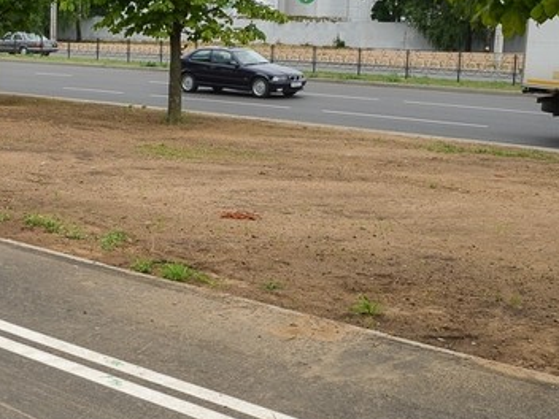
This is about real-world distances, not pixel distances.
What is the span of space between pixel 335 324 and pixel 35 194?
5928 millimetres

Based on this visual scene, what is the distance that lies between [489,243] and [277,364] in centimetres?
479

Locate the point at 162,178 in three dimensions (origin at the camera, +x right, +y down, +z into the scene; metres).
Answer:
(-1.50, -0.40, 13.84)

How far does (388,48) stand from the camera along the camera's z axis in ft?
242

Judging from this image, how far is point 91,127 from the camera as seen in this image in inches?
851

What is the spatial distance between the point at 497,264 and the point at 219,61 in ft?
86.2

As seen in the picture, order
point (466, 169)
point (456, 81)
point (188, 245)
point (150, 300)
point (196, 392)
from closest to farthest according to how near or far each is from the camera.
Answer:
1. point (196, 392)
2. point (150, 300)
3. point (188, 245)
4. point (466, 169)
5. point (456, 81)

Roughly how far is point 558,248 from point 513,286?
1935 millimetres

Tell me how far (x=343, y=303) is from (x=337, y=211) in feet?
14.0

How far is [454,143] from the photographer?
70.5 feet

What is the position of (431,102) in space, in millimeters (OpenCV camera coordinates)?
(4500, -3244, 33683)

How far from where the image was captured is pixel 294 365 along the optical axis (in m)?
5.81

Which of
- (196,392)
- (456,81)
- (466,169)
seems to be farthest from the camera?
(456,81)

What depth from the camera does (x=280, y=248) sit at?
30.6 feet

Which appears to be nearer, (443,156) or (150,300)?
(150,300)

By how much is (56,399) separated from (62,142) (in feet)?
44.3

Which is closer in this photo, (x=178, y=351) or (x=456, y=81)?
(x=178, y=351)

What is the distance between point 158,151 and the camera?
57.2ft

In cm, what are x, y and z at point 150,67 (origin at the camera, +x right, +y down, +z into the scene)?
(-626, -689, 5191)

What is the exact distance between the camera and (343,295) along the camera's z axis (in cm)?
767

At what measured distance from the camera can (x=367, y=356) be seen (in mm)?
6072

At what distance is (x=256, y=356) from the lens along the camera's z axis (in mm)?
5949

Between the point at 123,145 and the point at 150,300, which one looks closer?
the point at 150,300
